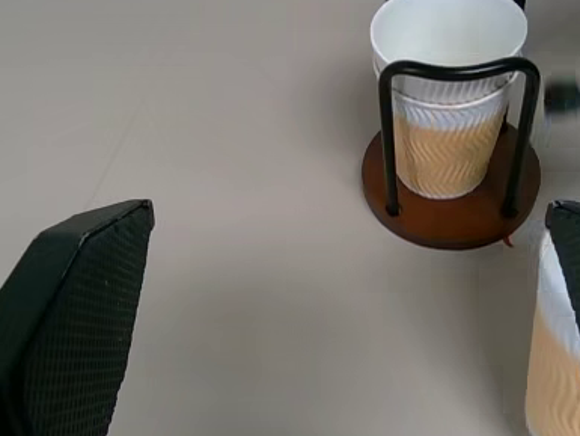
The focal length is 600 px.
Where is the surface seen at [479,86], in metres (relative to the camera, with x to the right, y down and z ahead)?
(0.084, -0.058, 0.259)

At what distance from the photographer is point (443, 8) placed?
0.290m

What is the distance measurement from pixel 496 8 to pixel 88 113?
0.300 meters

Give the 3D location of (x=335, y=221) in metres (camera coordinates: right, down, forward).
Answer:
(0.027, 0.001, 0.355)

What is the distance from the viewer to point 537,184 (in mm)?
339

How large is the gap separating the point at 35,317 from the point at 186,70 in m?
0.410

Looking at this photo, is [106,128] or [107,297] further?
[106,128]

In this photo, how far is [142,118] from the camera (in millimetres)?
430

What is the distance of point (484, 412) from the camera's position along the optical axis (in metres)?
0.282

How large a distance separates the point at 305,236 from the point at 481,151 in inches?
4.38

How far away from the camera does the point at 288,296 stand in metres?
0.333

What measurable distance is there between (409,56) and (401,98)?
3.8cm

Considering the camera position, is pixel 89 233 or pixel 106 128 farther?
pixel 106 128

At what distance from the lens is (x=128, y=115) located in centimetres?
43.3

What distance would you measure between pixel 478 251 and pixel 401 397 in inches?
3.63

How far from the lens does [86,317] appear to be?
0.075 m

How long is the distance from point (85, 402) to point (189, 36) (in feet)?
1.431

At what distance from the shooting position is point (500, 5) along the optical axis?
274mm

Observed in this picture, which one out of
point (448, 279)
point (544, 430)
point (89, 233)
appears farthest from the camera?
point (448, 279)

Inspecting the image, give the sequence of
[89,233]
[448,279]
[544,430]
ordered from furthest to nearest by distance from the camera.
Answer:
[448,279], [544,430], [89,233]

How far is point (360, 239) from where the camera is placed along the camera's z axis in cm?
34.6

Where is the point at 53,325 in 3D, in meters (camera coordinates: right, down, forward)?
(-0.026, 0.012, 0.066)

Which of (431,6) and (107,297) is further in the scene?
(431,6)
